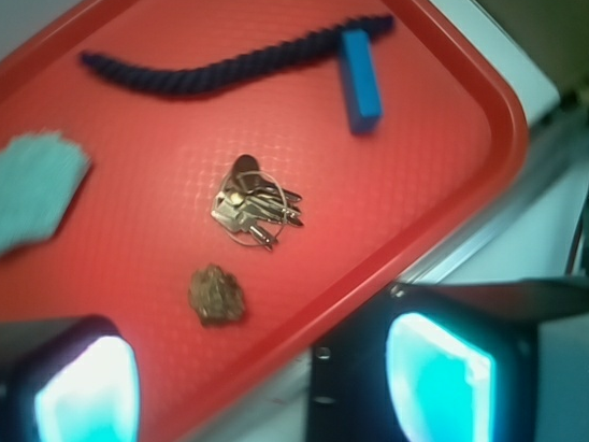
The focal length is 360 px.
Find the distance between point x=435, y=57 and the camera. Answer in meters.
0.261

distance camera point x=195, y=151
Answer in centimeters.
24.7

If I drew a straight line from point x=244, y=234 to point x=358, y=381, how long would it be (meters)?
0.115

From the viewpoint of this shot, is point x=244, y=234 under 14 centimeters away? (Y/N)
N

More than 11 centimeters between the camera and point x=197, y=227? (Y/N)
Y

